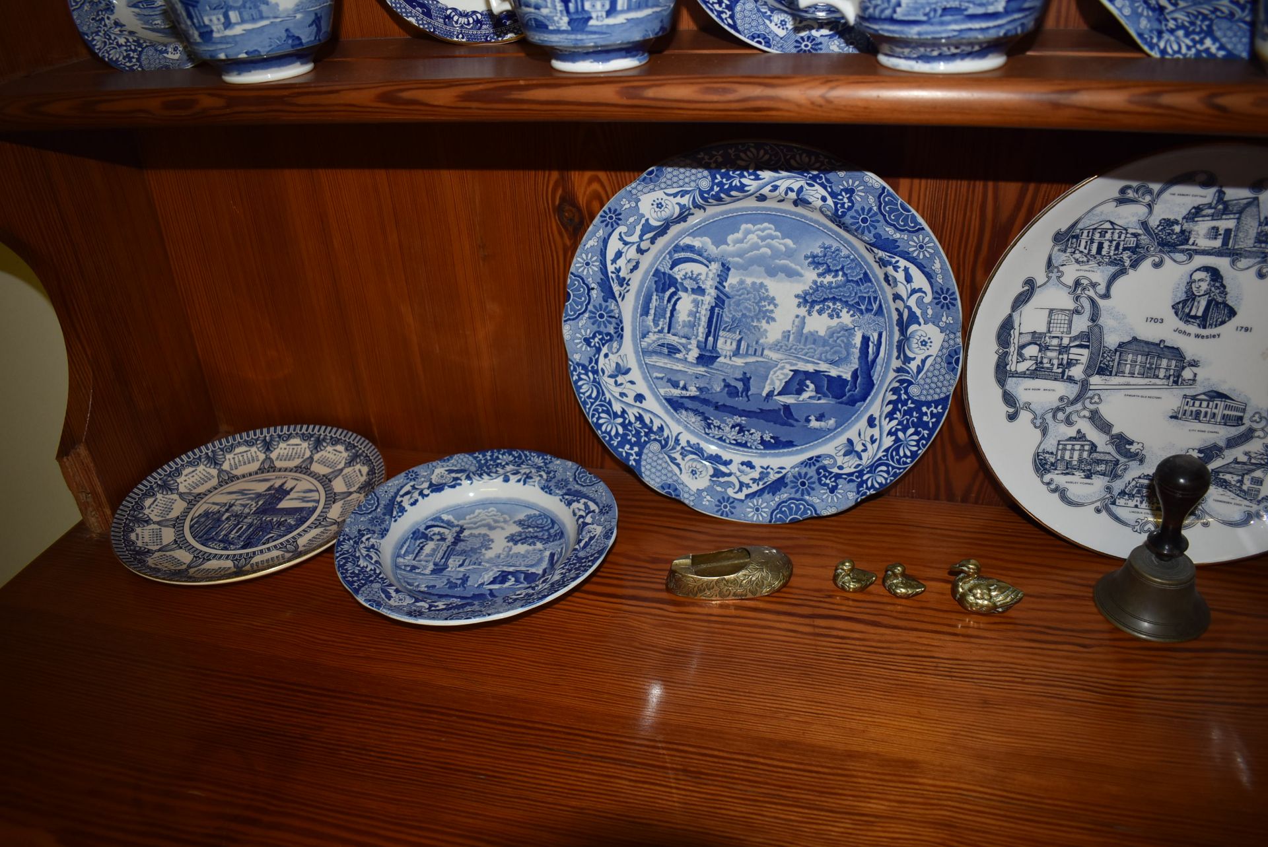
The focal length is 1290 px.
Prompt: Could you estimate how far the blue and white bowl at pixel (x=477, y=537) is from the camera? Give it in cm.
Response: approx. 81.6 centimeters

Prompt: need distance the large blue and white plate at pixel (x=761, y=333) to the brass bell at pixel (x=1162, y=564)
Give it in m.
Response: approx. 0.264 meters

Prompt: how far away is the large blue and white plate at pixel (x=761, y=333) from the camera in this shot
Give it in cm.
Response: approx. 78.6 centimeters

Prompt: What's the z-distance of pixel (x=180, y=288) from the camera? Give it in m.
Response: approx. 0.894 meters

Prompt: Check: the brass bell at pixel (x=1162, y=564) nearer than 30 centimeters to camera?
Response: no

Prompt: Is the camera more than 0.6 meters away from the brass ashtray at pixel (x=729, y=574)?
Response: yes

